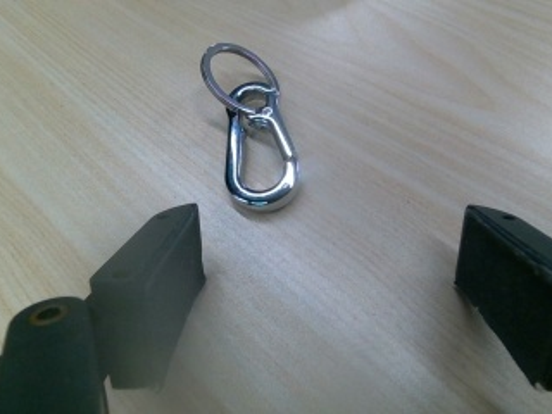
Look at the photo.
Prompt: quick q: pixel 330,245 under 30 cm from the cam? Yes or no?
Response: Yes

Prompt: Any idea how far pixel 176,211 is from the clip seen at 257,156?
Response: 4.7 cm

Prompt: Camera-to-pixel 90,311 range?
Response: 6.3 cm

